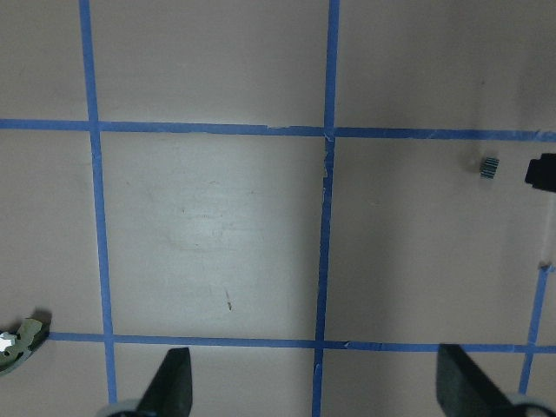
<question>Depth estimate for point (255, 80), please.
A. 73.9 inches
B. 34.1 inches
C. 15.7 inches
D. 160.0 inches</question>
<answer>C</answer>
<question>Tell me if point (69, 199) is beyond 30 inches from the camera.
A. No
B. Yes</question>
<answer>A</answer>
<question>whats closer to the camera point (373, 382) or point (359, 19)
A. point (359, 19)
B. point (373, 382)</question>
<answer>A</answer>
